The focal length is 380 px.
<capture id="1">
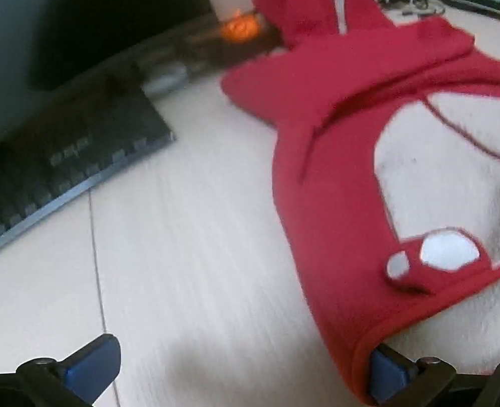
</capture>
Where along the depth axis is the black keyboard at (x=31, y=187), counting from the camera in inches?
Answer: 15.4 inches
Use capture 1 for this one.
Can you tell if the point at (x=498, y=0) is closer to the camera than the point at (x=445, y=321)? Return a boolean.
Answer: false
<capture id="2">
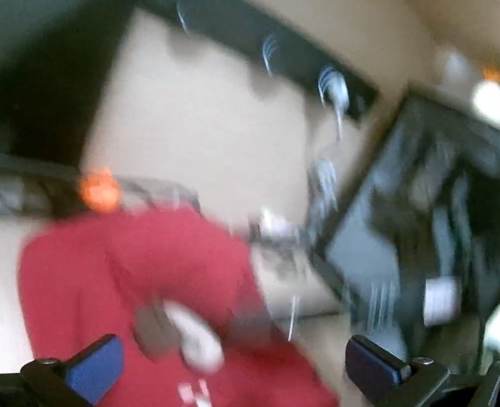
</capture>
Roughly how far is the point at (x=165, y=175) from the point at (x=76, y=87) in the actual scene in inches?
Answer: 9.9 inches
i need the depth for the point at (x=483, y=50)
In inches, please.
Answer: 24.8 inches
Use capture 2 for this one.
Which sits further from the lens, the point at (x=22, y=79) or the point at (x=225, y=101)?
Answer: the point at (x=225, y=101)
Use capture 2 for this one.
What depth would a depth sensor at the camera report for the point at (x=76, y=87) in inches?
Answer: 12.9 inches
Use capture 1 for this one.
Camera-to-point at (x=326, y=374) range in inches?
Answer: 7.5 inches
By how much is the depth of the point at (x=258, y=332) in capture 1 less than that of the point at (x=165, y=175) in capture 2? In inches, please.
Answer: 13.5 inches
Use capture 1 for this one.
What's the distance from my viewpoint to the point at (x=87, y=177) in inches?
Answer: 15.2 inches
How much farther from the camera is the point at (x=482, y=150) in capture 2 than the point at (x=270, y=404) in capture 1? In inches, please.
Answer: 13.5 inches
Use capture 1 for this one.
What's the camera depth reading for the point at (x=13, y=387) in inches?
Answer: 2.9 inches
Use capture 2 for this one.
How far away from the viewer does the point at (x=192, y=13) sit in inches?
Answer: 17.7 inches
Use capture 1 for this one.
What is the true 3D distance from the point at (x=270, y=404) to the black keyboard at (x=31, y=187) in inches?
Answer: 14.4 inches
